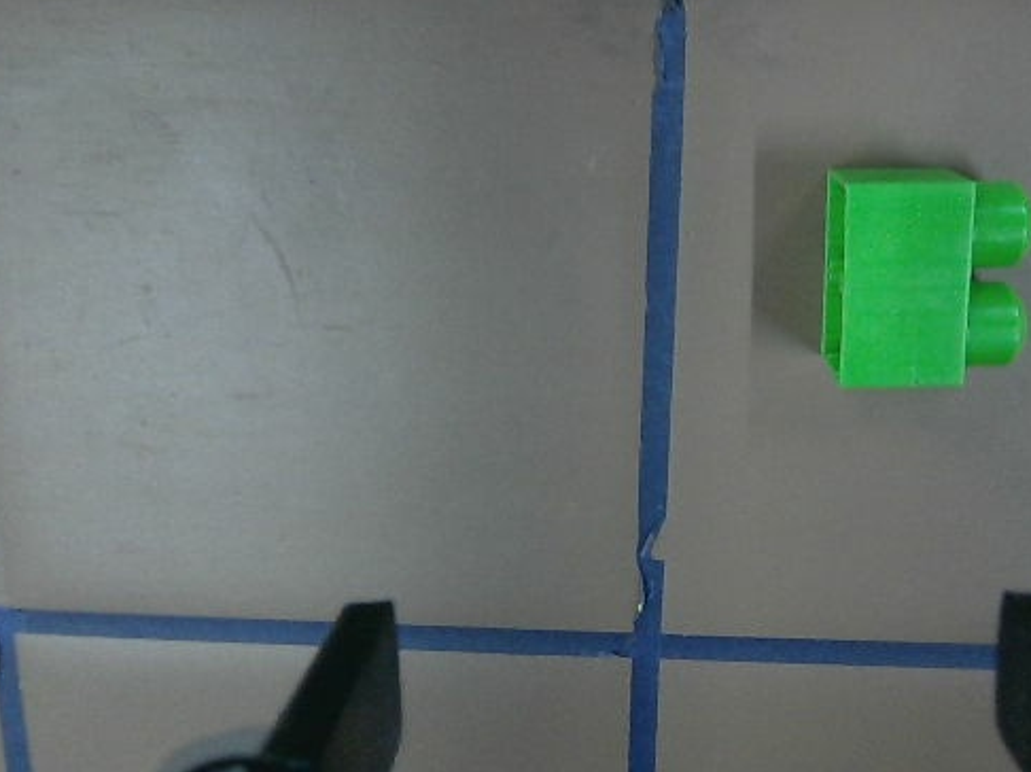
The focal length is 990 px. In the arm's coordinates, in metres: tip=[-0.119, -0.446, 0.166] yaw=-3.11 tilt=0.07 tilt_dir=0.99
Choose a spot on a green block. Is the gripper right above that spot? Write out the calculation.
Green block: at (909, 317)
Going straight down, the gripper lands at: (675, 351)
Gap right in the picture ≈ 0.069 m
Gap up in the picture ≈ 0.019 m
Picture right, in the arm's axes = (cos(yaw), sin(yaw)) = (cos(-3.11), sin(-3.11)) = (-1.000, -0.032)
Picture up, in the arm's axes = (-sin(yaw), cos(yaw)) = (0.032, -1.000)
Move = gap right · picture right + gap up · picture up = 0.069 · (-1.000, -0.032) + 0.019 · (0.032, -1.000) = (-0.068, -0.021) m
Goal = tip + move = (-0.119, -0.446) + (-0.068, -0.021) = (-0.187, -0.467) m
Distance to move = √((-0.068)² + (-0.021)²) = 0.071 m
Lined up (within 0.02 m)? 0.071 ≥ 0.02, so no
